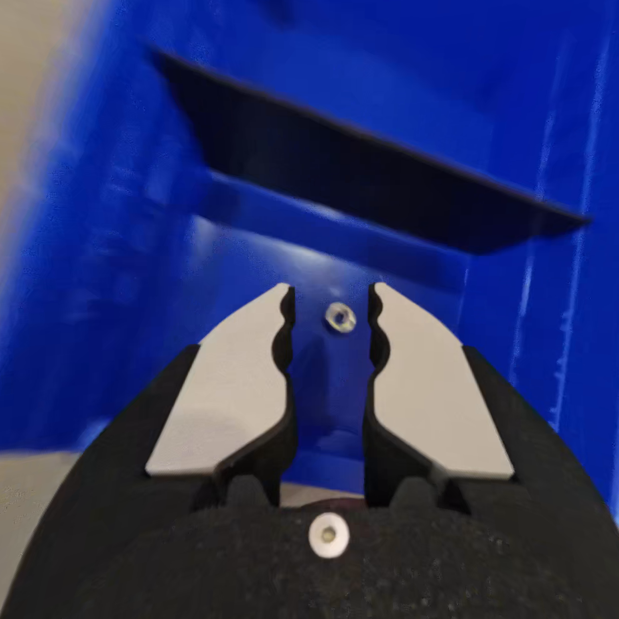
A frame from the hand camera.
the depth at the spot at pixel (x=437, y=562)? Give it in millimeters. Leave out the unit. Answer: 45
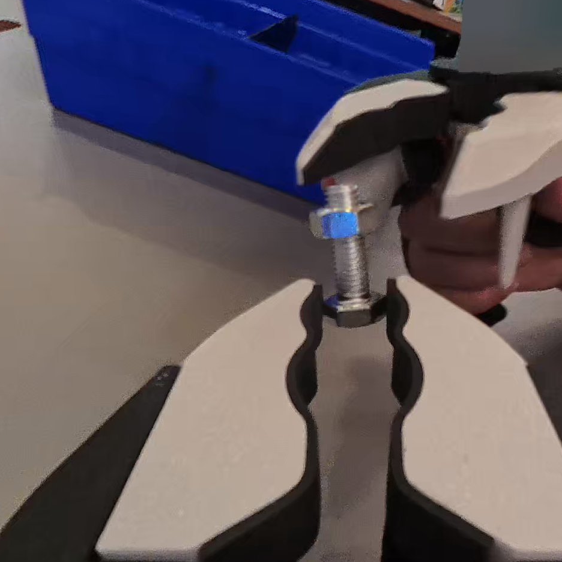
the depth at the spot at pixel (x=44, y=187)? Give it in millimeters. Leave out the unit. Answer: 345
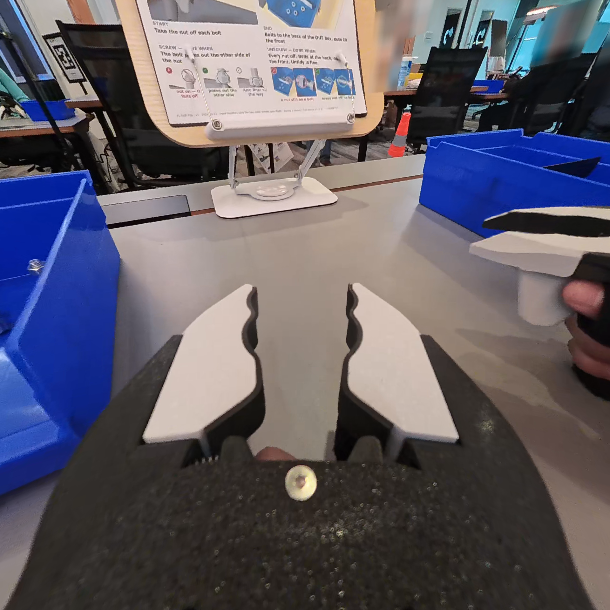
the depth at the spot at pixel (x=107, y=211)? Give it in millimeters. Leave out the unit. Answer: 458
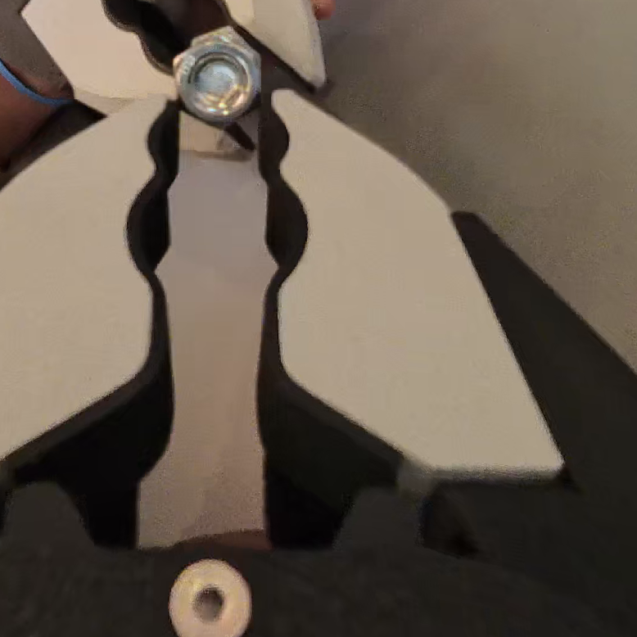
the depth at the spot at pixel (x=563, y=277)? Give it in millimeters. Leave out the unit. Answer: 201
